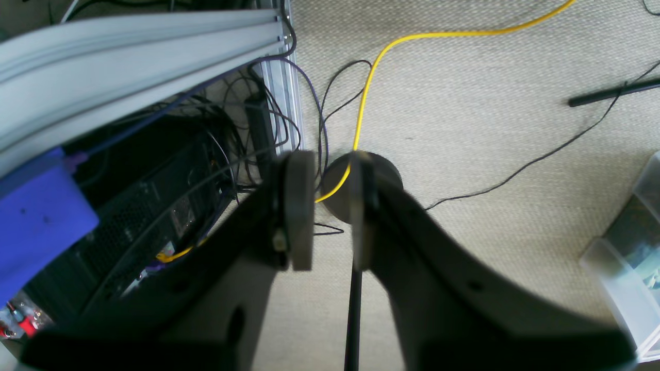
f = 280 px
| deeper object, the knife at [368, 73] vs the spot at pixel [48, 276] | not visible |
| closer one (the spot at pixel [587, 309], the spot at pixel [186, 271]) | spot at pixel [186, 271] |
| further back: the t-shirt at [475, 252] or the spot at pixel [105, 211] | no t-shirt visible |
| aluminium rail position in the image | [129, 57] |
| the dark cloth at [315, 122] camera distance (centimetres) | no dark cloth in this image |
